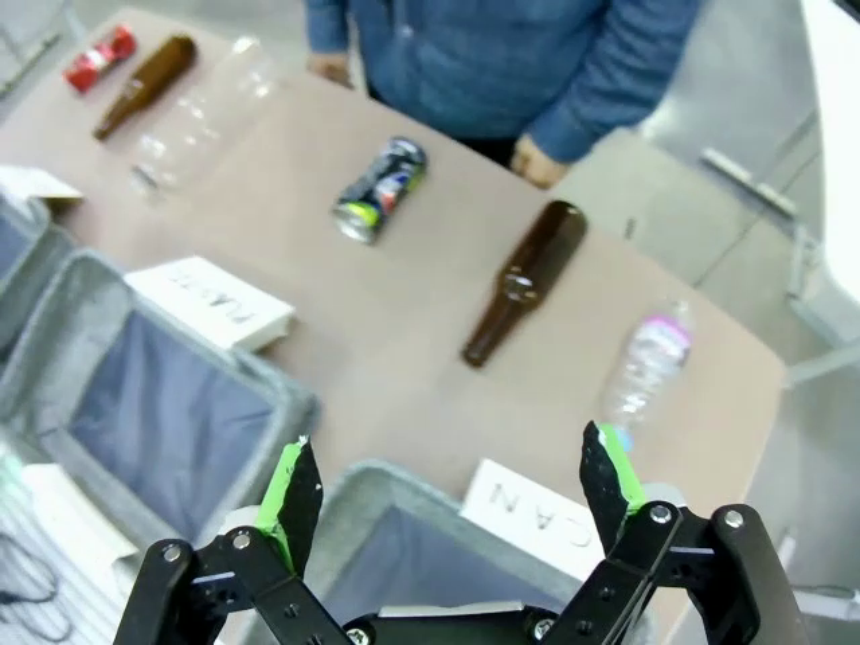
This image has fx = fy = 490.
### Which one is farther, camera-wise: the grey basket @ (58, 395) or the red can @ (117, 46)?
red can

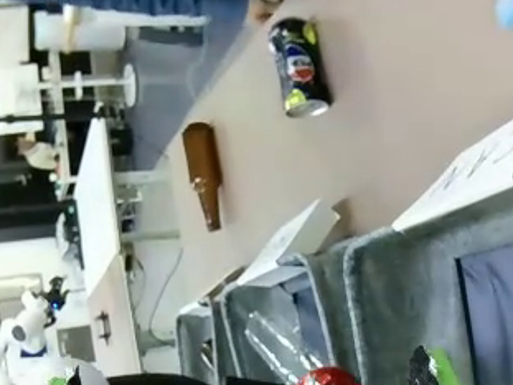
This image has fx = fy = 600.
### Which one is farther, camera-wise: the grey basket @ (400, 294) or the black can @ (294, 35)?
black can

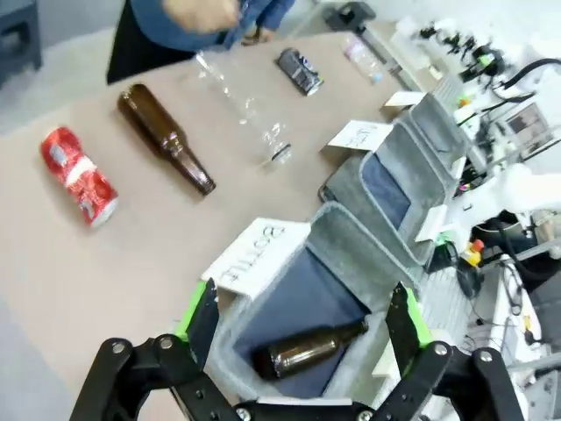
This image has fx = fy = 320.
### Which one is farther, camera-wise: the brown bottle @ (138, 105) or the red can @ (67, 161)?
brown bottle

